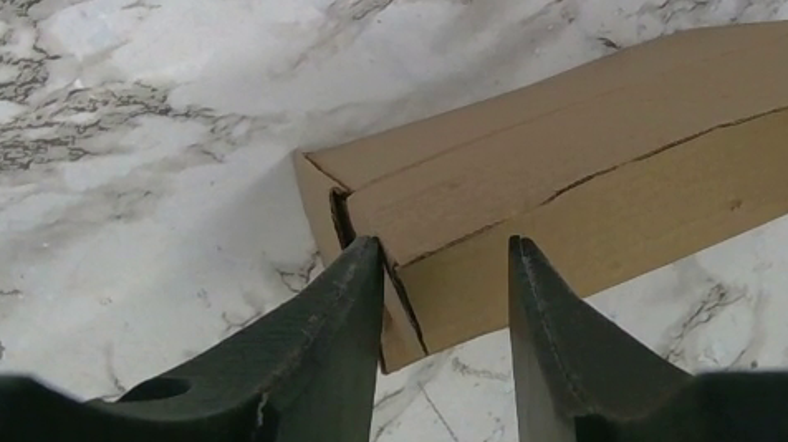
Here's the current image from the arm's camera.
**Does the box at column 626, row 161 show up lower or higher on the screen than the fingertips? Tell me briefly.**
In the photo, the box at column 626, row 161 appears higher than the fingertips.

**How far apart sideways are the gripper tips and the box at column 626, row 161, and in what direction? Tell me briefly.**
1.7 inches to the right or so.

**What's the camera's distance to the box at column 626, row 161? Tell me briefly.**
Roughly 7.0 inches.

